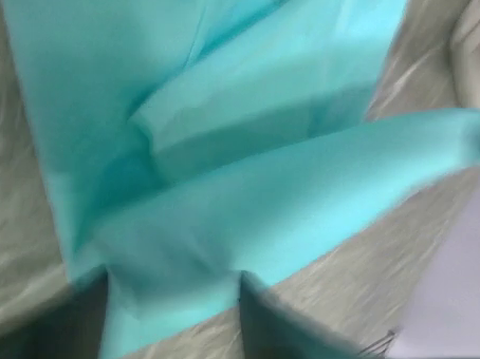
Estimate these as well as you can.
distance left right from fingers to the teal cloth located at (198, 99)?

right by 0.9 cm

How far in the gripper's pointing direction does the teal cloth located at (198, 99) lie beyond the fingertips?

8.9 cm

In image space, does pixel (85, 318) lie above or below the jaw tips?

below

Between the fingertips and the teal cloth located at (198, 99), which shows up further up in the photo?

the teal cloth located at (198, 99)

